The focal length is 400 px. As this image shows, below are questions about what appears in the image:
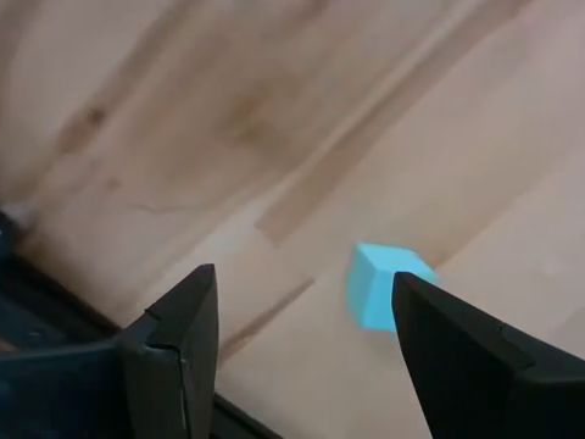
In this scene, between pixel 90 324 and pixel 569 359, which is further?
pixel 90 324

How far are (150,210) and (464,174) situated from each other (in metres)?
0.154

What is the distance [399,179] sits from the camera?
19.4 centimetres

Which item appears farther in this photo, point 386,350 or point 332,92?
point 386,350

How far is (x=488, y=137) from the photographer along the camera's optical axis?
192 millimetres

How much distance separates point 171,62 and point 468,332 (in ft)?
0.497

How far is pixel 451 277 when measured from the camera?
0.709ft

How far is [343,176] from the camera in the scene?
0.190 metres

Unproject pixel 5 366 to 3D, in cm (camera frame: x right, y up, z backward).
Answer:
(-2.7, -1.4, -3.7)

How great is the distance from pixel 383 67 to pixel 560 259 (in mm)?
150

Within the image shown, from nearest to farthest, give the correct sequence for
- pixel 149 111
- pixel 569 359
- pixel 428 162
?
pixel 569 359 < pixel 149 111 < pixel 428 162

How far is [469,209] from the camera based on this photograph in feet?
0.669

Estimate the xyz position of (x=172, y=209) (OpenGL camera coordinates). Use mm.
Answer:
(-56, 5, -185)

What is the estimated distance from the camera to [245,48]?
0.545ft

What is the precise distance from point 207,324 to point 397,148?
0.138m

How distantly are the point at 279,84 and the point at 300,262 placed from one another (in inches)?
3.40

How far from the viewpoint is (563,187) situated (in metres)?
0.207

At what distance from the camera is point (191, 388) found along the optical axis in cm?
6.7

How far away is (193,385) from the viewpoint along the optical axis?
2.67 inches

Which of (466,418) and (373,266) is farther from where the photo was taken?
(373,266)

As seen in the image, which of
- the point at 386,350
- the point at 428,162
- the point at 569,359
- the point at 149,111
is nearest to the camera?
the point at 569,359

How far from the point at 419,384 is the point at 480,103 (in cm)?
14.8

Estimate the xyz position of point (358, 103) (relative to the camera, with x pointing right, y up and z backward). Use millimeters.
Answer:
(30, 53, -179)
